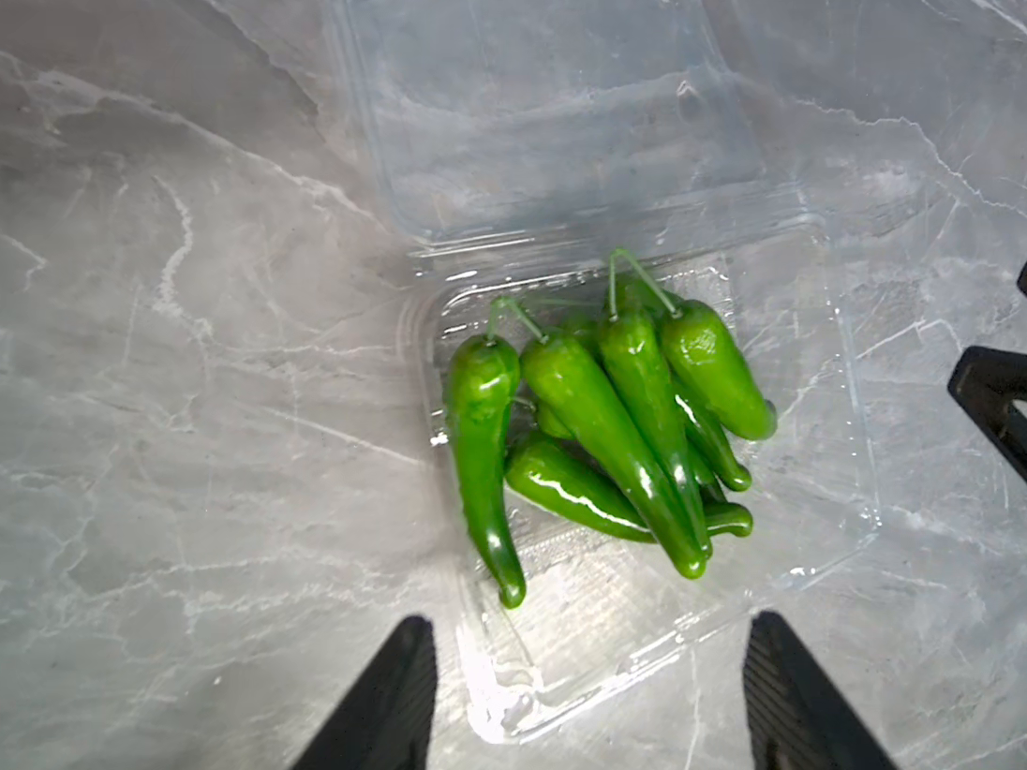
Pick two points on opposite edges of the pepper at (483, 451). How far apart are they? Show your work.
Real size ≈ 8.3 cm
Edge pixels: (481, 335), (486, 566)
Size in pixels = √((486 − 481)² + (566 − 335)²) = 231 px
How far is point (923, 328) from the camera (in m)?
0.351
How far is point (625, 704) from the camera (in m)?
0.263
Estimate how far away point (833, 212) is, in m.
0.325
